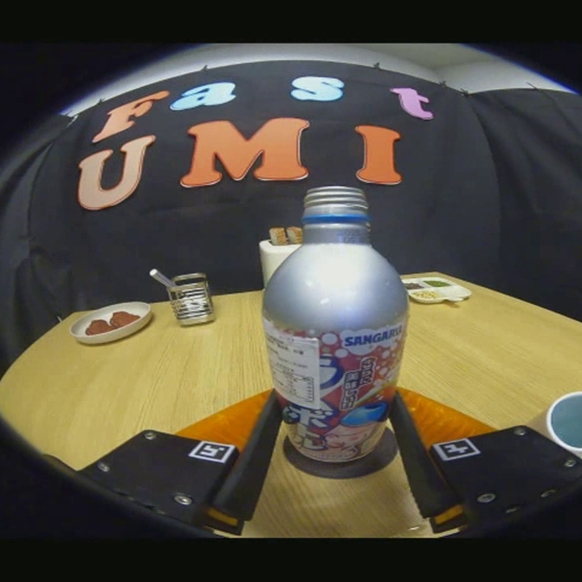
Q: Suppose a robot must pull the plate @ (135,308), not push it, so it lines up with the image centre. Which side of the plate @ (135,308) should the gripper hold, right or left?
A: Right
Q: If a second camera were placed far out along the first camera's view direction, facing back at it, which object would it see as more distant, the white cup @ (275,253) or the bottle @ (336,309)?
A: The bottle
